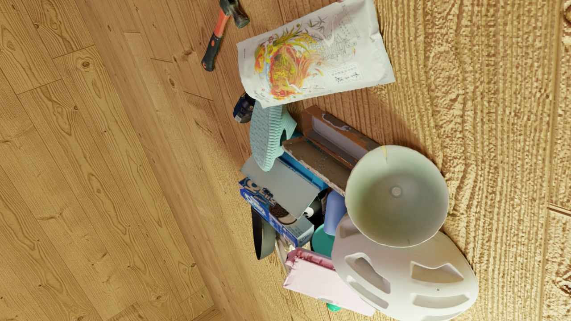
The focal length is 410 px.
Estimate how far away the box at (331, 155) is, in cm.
80.8
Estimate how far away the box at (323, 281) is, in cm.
94.1
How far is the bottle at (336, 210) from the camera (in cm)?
89.9
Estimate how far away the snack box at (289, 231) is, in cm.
100.5
